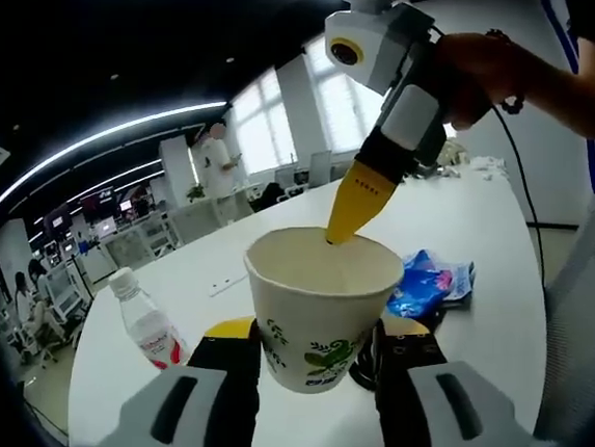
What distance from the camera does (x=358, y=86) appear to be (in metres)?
2.231

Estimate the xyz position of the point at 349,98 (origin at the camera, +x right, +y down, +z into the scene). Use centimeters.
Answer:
(63.3, -157.8, 239.1)

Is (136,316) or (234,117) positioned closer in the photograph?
(136,316)

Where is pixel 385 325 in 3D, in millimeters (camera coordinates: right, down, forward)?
(40, 47, 87)

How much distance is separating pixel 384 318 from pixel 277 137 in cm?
390.4

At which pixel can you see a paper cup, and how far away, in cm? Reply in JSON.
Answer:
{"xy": [321, 307], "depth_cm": 6.9}

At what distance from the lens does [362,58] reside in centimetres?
11.8

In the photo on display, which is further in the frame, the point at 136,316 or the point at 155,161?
the point at 155,161

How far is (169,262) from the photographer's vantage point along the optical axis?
0.761m

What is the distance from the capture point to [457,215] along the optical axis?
0.487m

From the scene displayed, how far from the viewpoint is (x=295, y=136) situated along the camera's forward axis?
3303 millimetres

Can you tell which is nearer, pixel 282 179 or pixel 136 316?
pixel 136 316

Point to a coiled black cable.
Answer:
(369, 359)

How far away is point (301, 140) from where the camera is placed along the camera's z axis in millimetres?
3245

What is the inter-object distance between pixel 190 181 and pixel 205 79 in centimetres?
302.4

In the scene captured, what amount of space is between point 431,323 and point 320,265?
0.209 meters

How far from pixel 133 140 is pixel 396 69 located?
5711 millimetres

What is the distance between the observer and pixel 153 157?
5004mm

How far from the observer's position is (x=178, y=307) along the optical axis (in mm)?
426
